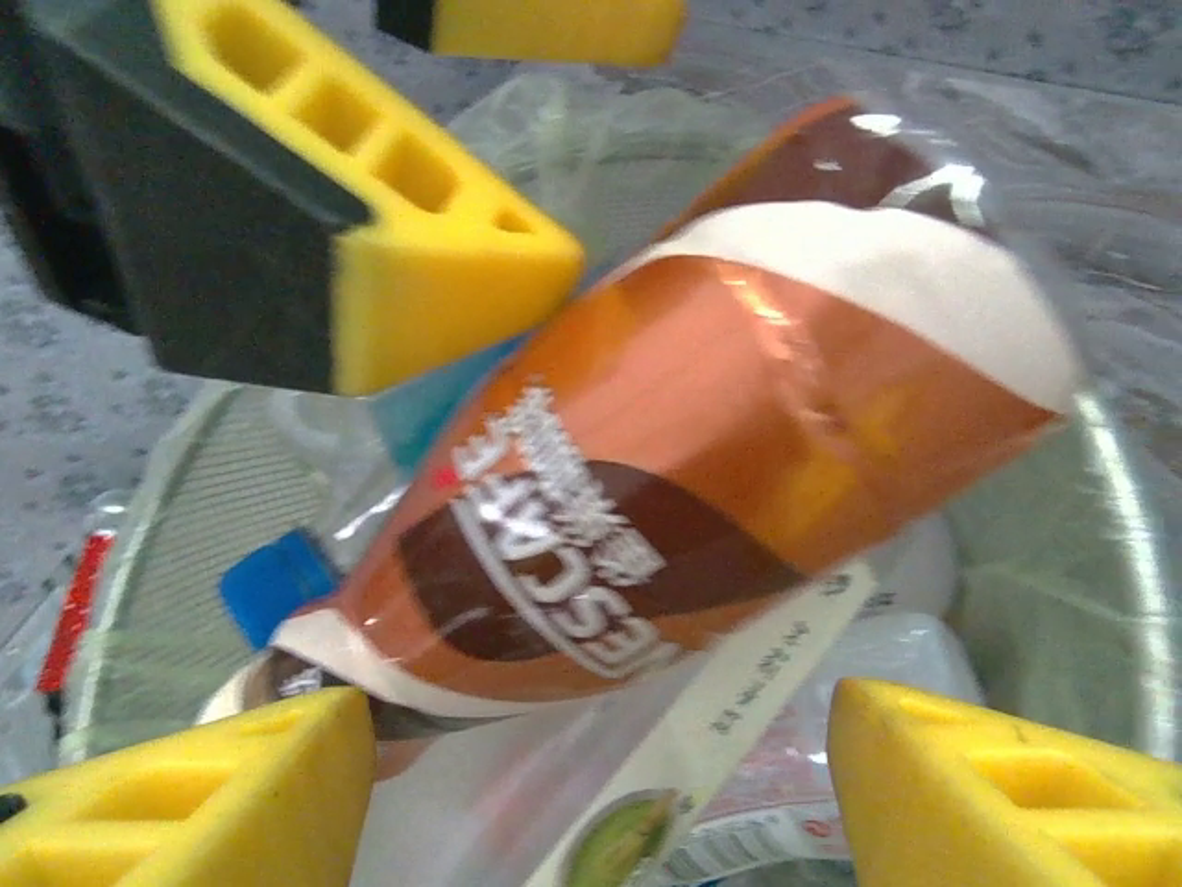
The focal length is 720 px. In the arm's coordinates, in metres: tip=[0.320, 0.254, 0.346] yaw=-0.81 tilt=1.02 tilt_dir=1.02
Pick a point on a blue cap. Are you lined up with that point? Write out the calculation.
Blue cap: at (279, 583)
Where the gripper would land if it went straight down: (713, 761)
Gap right in the picture ≈ -0.092 m
Gap up in the picture ≈ 0.041 m
Picture right, in the arm's axes = (cos(yaw), sin(yaw)) = (cos(-0.81), sin(-0.81)) = (0.689, -0.724)
Picture up, in the arm's axes = (-sin(yaw), cos(yaw)) = (0.724, 0.689)
Move = gap right × picture right + gap up × picture up = -0.092 × (0.689, -0.724) + 0.041 × (0.724, 0.689) = (-0.034, 0.095) m
New position = tip + move = (0.320, 0.254) + (-0.034, 0.095) = (0.286, 0.349) m
Distance to move = √((-0.034)² + 0.095²) = 0.101 m
Lined up (within 0.02 m)? 0.101 ≥ 0.02, so no
